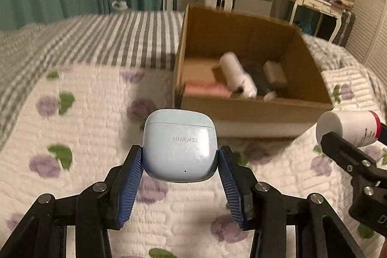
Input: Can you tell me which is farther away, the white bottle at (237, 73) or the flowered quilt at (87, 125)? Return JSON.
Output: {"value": "white bottle"}
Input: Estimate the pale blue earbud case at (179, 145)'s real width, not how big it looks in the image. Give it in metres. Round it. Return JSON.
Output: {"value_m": 0.04}
